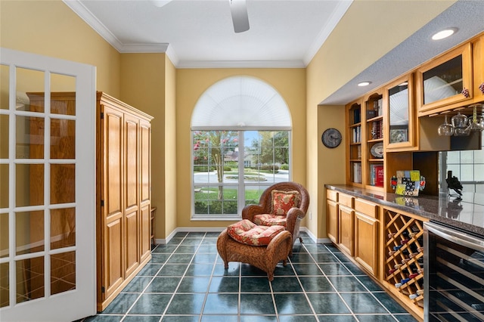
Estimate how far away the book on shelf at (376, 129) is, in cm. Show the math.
Edge pixels: (376, 120), (376, 139)
Real size ≈ 24.7 cm
Apparent size = 139 − 120 = 19 px
Focal length ≈ 250 px
Depth = focal length × real size / apparent size = 250 × 24.7 / 19 = 325.0 cm
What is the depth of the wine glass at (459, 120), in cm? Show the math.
Edge pixels: (451, 120), (467, 120)
Real size ≈ 14.3 cm
Apparent size = 467 − 451 = 16 px
Depth = focal length × real size / apparent size = 250 × 14.3 / 16 = 223.4 cm
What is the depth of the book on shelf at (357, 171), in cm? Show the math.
Edge pixels: (357, 162), (357, 183)
Real size ≈ 31.5 cm
Apparent size = 183 − 162 = 21 px
Depth = focal length × real size / apparent size = 250 × 31.5 / 21 = 375.0 cm
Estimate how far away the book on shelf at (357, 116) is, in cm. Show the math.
Edge pixels: (357, 108), (357, 123)
Real size ≈ 23.1 cm
Apparent size = 123 − 108 = 15 px
Depth = focal length × real size / apparent size = 250 × 23.1 / 15 = 385.0 cm
